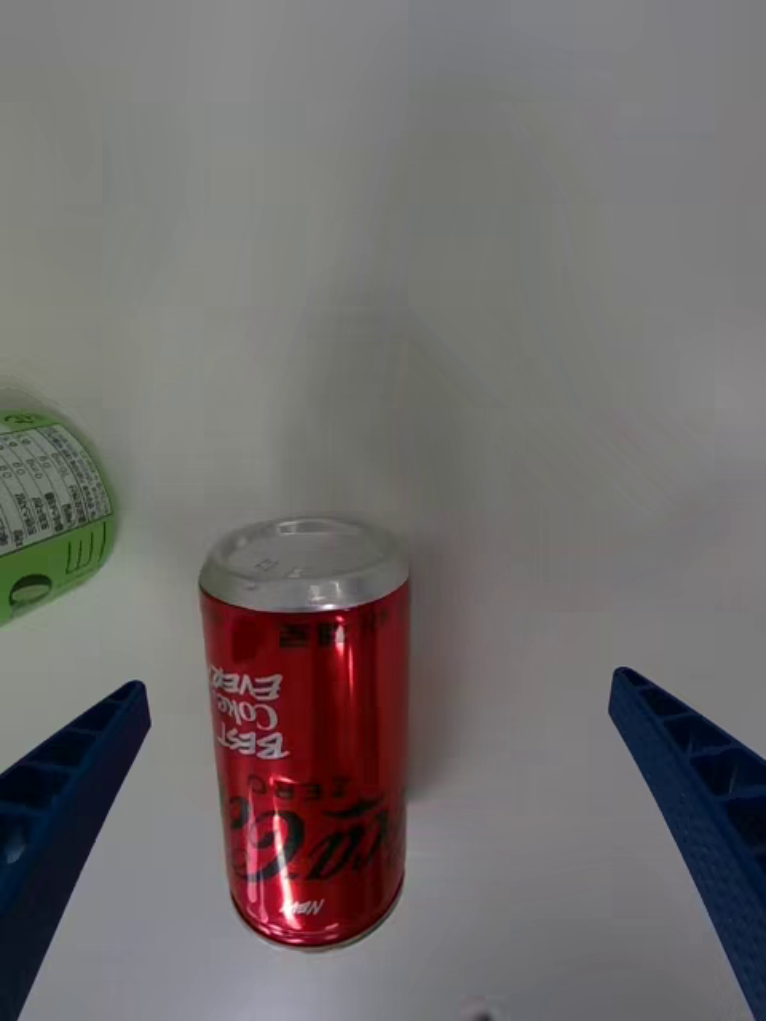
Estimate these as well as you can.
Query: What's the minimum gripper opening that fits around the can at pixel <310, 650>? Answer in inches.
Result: 1.9 inches
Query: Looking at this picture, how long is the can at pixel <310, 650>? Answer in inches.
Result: 4.4 inches
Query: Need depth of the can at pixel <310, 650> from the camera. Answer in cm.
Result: 13.8 centimetres
